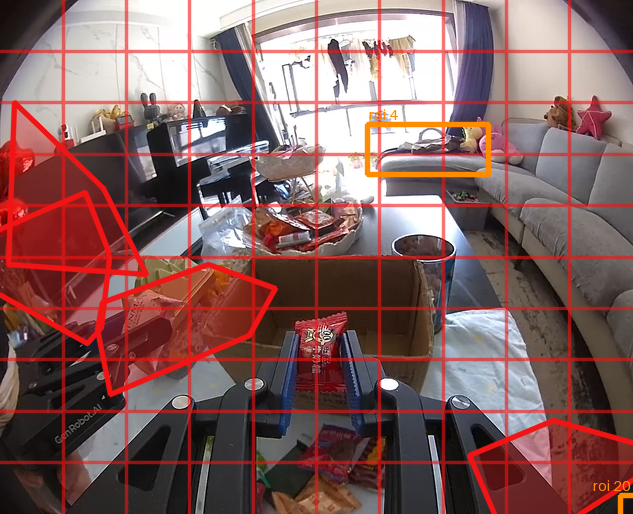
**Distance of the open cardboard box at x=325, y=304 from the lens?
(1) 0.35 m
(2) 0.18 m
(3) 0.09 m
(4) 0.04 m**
1

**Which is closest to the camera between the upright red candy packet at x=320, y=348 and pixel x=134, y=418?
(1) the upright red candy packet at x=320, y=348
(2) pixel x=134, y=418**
1

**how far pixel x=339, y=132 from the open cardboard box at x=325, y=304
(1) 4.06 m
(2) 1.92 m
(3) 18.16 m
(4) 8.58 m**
1

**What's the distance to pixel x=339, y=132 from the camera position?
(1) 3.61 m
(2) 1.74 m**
1

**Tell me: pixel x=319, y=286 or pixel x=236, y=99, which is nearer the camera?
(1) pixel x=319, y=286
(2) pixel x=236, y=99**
1

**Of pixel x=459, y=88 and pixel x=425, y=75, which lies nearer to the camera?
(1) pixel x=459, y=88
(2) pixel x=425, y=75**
1

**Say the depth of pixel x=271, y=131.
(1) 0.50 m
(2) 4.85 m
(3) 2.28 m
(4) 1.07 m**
3

